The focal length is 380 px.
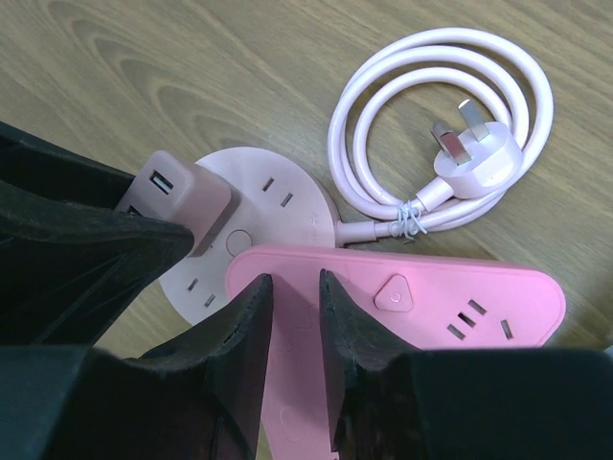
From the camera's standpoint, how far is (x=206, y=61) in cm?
23.3

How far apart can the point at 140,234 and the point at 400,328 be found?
0.102m

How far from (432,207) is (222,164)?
10.8 cm

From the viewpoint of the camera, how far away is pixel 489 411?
31mm

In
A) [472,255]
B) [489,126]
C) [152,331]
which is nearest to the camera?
[489,126]

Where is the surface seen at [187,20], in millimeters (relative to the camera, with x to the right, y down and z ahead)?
(-77, -134, 238)

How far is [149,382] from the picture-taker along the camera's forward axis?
0.043 metres

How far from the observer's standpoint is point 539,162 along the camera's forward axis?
0.190 m

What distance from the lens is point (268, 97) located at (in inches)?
8.79

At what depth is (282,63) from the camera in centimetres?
22.2

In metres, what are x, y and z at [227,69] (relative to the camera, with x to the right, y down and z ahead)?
(-0.049, -0.100, 0.230)

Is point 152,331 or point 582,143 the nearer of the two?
point 582,143

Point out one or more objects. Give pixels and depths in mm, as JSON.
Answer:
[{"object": "three-pin plug", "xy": [474, 154], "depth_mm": 170}, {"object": "pink triangular power strip", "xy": [431, 288], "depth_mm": 144}]

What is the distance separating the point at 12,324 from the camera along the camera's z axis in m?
0.106

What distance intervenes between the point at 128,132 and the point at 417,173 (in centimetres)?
18.3

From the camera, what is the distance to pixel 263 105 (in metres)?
0.224

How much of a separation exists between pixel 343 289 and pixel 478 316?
58mm

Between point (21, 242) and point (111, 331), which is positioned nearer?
point (21, 242)
